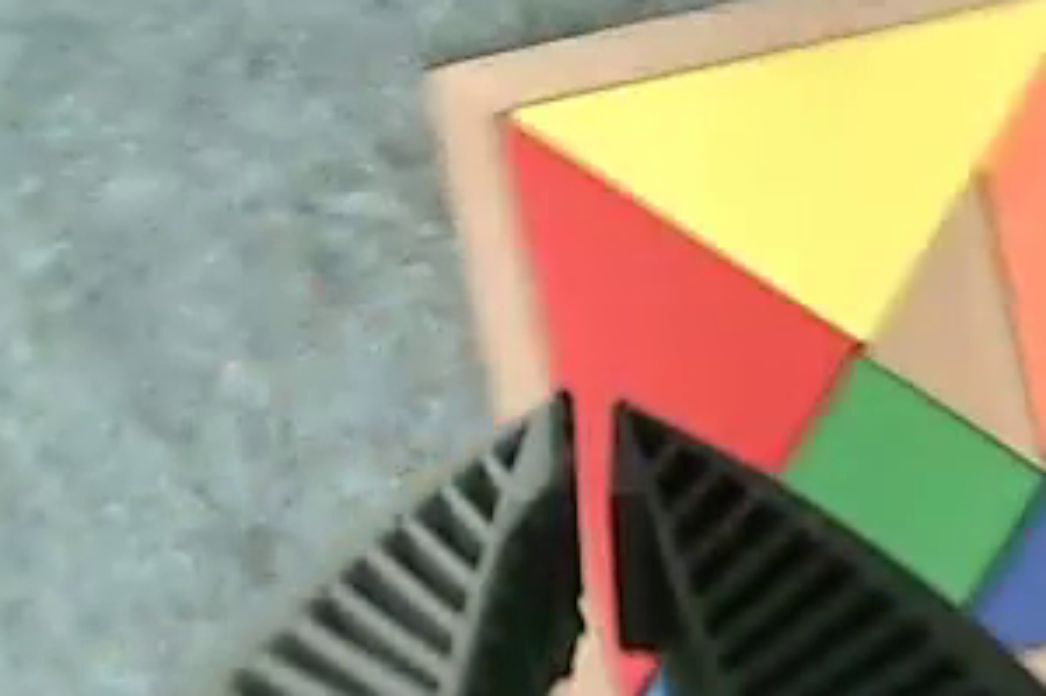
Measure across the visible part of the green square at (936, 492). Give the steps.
Real size ≈ 3.4 cm
Endpoints: (826, 416), (1007, 542)
Apparent size = √((1007 - 826)² + (542 - 416)²) = 221 px
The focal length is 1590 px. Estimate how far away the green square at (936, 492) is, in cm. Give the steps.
Depth = focal length · real size / apparent size = 1590 · 3.4 / 221 = 24.5 cm
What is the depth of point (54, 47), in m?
0.251
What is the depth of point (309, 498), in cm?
24.8
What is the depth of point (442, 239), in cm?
25.2
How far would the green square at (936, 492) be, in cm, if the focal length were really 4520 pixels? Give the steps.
Depth = focal length · real size / apparent size = 4520 · 3.4 / 221 = 69.5 cm
